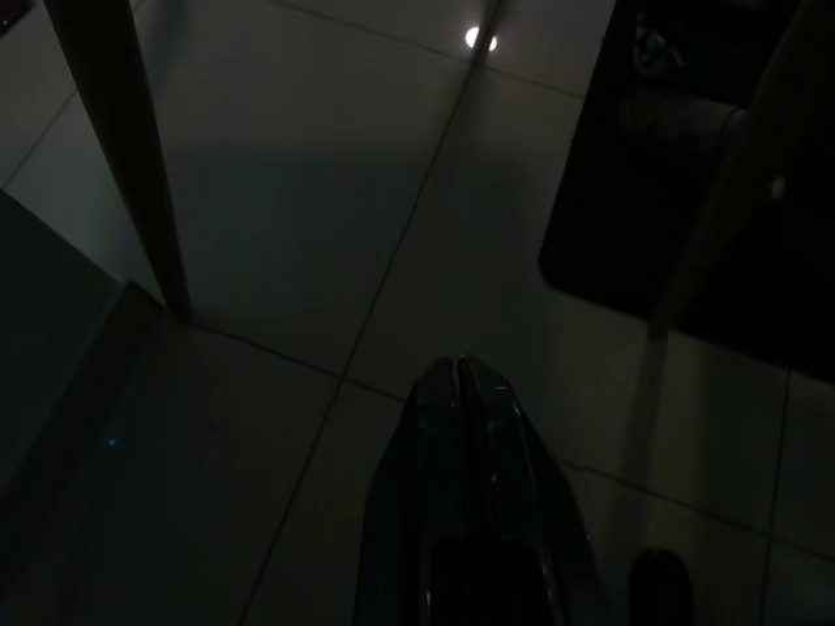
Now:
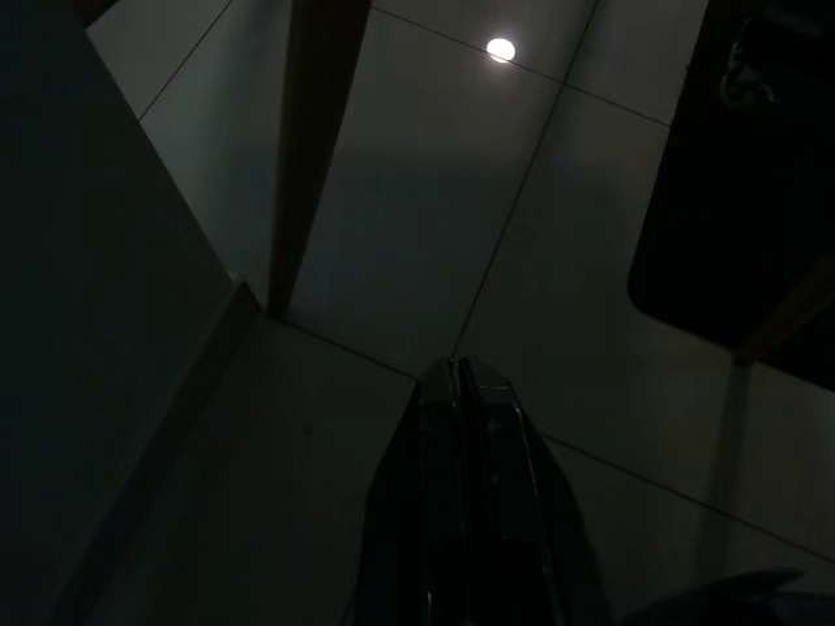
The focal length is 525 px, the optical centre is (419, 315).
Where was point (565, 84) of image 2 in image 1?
[475, 64]
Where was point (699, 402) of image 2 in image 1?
[613, 376]
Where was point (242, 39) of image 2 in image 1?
[147, 45]
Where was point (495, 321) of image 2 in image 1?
[400, 307]
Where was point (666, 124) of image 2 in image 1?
[579, 97]
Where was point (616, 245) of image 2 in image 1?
[526, 223]
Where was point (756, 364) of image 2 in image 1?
[671, 333]
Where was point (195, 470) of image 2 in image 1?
[96, 471]
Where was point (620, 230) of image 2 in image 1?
[530, 207]
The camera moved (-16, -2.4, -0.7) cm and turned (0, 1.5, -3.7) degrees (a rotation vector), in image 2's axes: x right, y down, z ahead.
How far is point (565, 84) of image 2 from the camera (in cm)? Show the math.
Match in image 1: (475, 64)
Lens distortion: small
Corrected for the turn = (475, 64) rotated by (0, -1.5, 3.7) degrees = (477, 68)
Parallax in x = 477 - 565 = -88 px
Pixels from centre = 477 - 419 = 58 px
Depth = (focal length * move right - pixels from centre * move ahead) / parallax = (525 * (-16) - 58 * (-0.7)) / (-88) = (-8400 - (-40.6)) / (-88) = -8359.4 / (-88) = 95.0 cm
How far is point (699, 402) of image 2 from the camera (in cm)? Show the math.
Match in image 1: (613, 376)
Lens distortion: small
Corrected for the turn = (613, 376) rotated by (0, -1.5, 3.7) degrees = (593, 387)
Parallax in x = 593 - 699 = -106 px
Pixels from centre = 593 - 419 = 174 px
Depth = (focal length * move right - pixels from centre * move ahead) / parallax = (525 * (-16) - 174 * (-0.7)) / (-106) = (-8400 - (-121.8)) / (-106) = -8278.2 / (-106) = 78.1 cm
